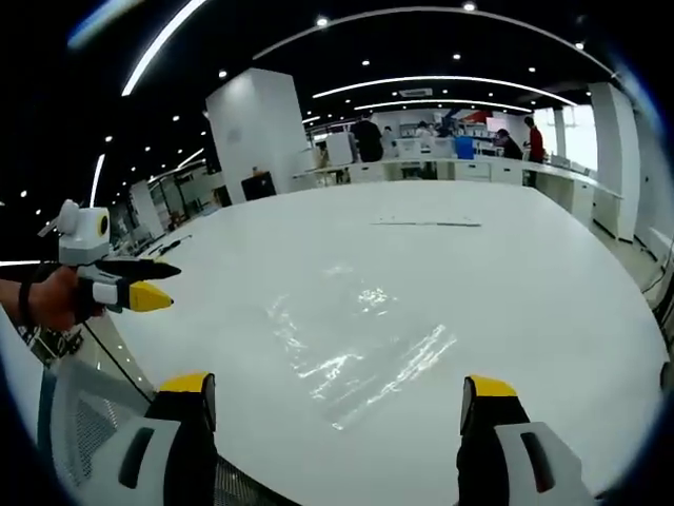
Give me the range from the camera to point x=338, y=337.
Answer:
Looks like 10.5 inches.
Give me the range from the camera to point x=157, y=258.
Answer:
Looks like 32.2 inches.
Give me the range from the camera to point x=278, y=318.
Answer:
Looks like 12.4 inches.
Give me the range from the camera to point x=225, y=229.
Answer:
Looks like 35.0 inches.
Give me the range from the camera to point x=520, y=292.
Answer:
Looks like 9.8 inches.
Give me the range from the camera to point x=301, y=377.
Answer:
Looks like 8.7 inches.
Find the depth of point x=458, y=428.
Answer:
Roughly 5.3 inches from the viewpoint.
